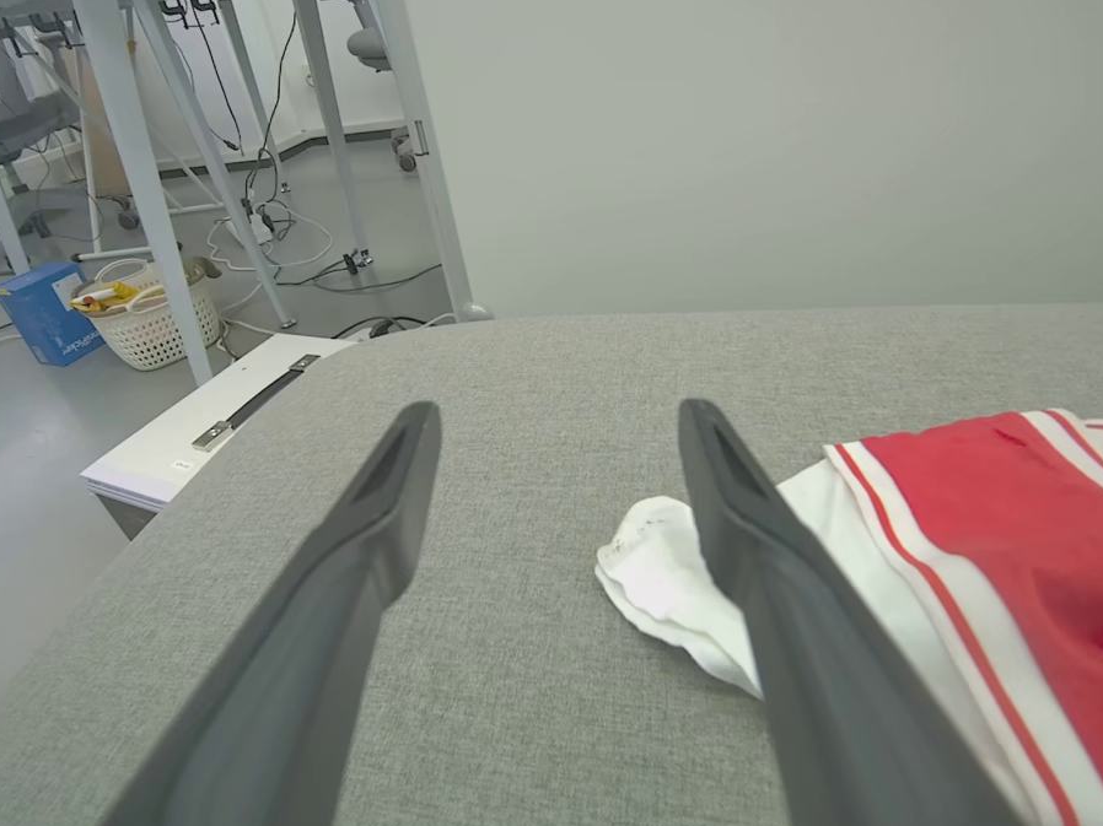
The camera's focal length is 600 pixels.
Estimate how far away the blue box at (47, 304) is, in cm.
127.9
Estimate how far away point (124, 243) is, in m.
2.055
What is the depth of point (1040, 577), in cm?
15.5
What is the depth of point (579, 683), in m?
0.193
